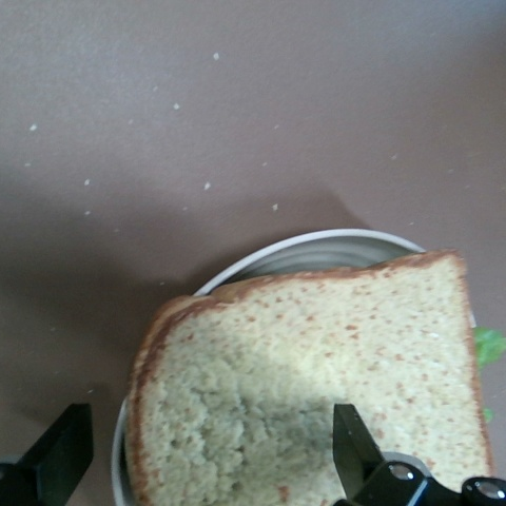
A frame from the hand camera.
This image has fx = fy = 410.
- I want to touch the bread slice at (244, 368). How should I move, in my own frame? Use m. A rough figure will do. Positive means left and down and forward.
= -0.01, -0.02, -0.01
